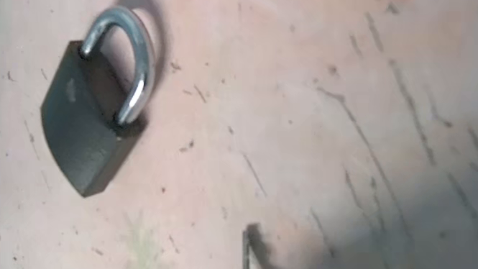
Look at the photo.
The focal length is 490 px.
The black padlock at pixel [89, 114] should sit in the middle of the final image. Trimming is not allowed, only adding canvas: which side, left or right?
(A) left
(B) right
=> (A)
Placing a thin print of this photo face up on a lightbox and looking down, which side would the black padlock at pixel [89, 114] appear on: right or left?
(A) left
(B) right
=> (A)
